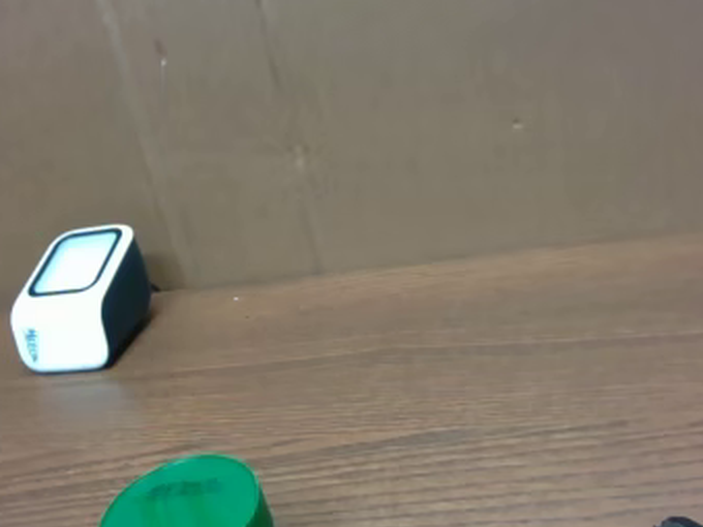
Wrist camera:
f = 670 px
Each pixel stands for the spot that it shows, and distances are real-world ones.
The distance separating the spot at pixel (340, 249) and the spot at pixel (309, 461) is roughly 28.6cm.
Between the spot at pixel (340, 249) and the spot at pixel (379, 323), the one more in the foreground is the spot at pixel (379, 323).
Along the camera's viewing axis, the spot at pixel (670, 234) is 59.1cm out.
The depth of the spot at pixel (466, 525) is 32.9cm.
